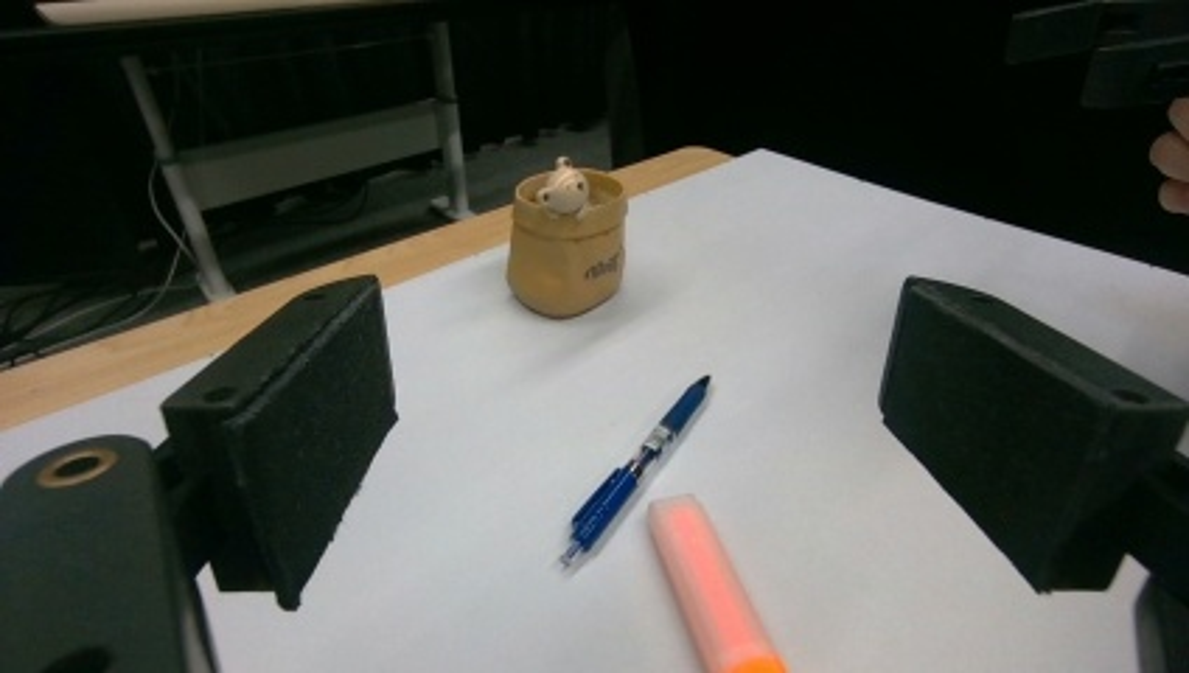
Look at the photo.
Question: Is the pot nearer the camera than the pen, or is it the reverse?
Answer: The pen.

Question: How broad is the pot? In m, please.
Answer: 0.076m.

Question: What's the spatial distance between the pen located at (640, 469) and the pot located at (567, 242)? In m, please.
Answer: 0.159m.

